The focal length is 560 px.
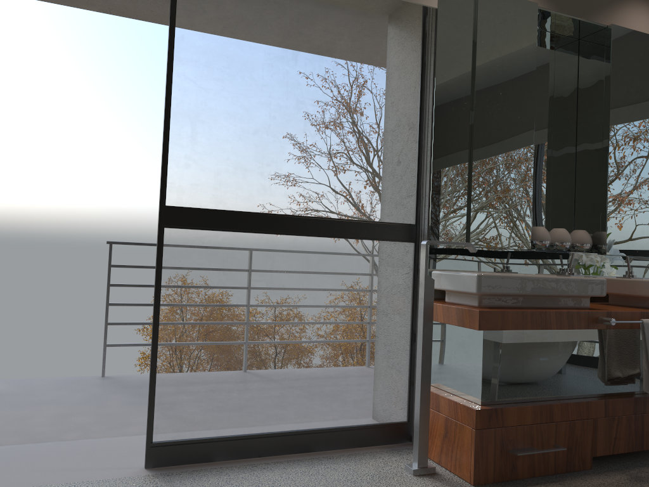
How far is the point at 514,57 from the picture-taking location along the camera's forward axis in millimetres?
2953

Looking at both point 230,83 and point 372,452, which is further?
point 230,83

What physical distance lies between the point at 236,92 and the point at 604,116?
9.87ft

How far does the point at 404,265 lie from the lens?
6.64 metres

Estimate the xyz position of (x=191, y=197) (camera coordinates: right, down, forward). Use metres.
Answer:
(-1.14, -0.35, 4.82)

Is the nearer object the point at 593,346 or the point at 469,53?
the point at 593,346

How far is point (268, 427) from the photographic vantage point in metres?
6.70

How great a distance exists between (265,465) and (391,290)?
4.33 metres

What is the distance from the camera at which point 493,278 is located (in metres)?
2.40

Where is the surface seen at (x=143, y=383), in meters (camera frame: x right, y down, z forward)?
(-1.22, 0.98, 3.78)

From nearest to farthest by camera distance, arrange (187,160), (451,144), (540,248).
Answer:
(451,144)
(540,248)
(187,160)

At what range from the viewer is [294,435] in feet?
8.36

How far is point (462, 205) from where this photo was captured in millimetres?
2830

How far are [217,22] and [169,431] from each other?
5616 mm

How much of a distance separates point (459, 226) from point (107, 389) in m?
2.41

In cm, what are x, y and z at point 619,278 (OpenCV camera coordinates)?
(155, 21, 296)

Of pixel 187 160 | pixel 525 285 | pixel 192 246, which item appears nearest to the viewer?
pixel 525 285

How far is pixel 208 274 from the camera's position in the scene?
4.71 m

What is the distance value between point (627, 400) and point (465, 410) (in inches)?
34.0

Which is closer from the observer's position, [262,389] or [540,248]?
[540,248]

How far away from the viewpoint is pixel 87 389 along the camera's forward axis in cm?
356

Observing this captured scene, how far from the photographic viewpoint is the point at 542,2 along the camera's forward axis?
3.07m

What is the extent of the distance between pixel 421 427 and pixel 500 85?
68.8 inches
